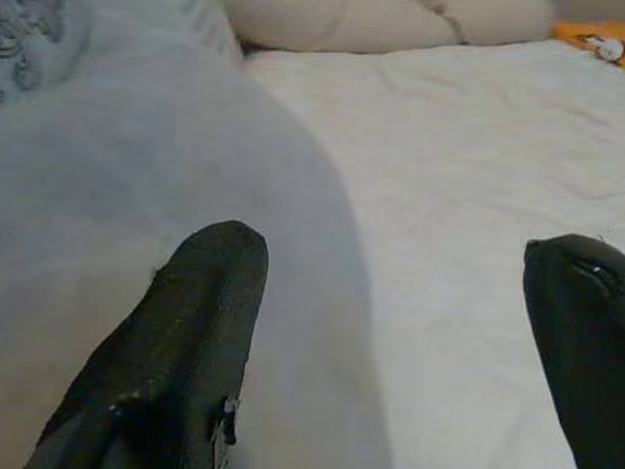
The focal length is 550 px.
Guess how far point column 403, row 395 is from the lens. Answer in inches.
approximately 13.5 in
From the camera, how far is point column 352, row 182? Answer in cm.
approximately 59.2 cm
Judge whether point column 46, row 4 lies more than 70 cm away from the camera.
no
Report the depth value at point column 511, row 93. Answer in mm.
approximately 827 mm
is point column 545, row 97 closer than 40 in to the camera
yes
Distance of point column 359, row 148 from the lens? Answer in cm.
approximately 67.0 cm
